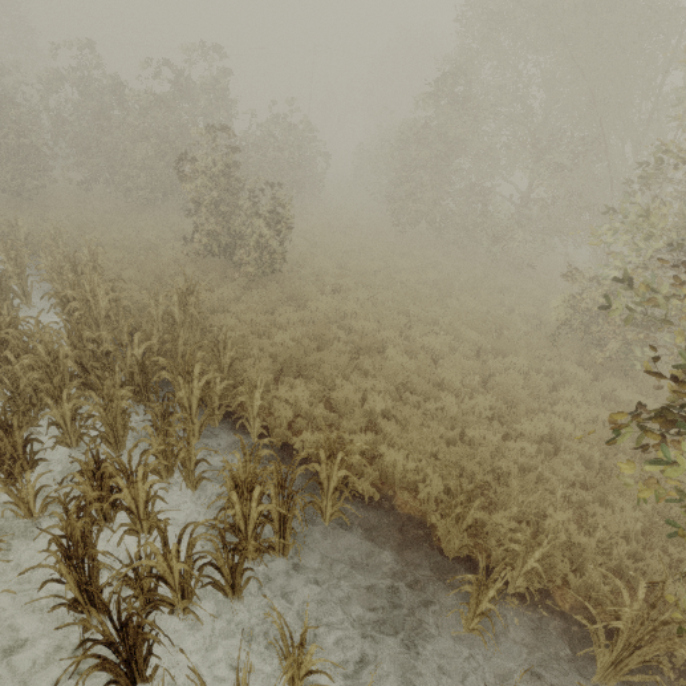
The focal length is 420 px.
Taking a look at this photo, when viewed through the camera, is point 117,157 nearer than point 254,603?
No

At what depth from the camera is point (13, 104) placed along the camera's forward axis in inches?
678

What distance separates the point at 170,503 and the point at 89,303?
4671mm

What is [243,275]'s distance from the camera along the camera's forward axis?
1265 cm

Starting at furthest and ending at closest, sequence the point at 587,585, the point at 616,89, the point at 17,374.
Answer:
the point at 616,89 → the point at 17,374 → the point at 587,585

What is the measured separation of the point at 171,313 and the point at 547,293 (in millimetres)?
12584

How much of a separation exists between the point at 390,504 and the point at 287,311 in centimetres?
630

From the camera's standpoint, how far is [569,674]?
5.15 m

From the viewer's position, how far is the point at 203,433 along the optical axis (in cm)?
756

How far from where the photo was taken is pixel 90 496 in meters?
4.95

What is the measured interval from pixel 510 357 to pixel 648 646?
6.56 meters

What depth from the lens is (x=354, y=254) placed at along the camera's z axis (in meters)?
16.6

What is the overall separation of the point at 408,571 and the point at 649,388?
737 cm

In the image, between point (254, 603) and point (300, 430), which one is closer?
point (254, 603)

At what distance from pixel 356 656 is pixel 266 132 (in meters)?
21.6

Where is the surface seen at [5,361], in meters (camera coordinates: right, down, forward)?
(-5.87, 0.31, 7.07)

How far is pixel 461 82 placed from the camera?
1659 cm

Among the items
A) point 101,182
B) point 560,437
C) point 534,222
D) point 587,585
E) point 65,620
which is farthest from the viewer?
point 101,182

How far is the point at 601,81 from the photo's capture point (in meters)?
13.0

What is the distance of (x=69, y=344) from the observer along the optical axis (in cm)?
713

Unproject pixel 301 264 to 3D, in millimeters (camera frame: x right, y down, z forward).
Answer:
(-1489, -2821, 14833)

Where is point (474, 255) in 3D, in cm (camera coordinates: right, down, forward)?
(555, -380, 1826)

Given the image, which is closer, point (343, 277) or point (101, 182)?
point (343, 277)
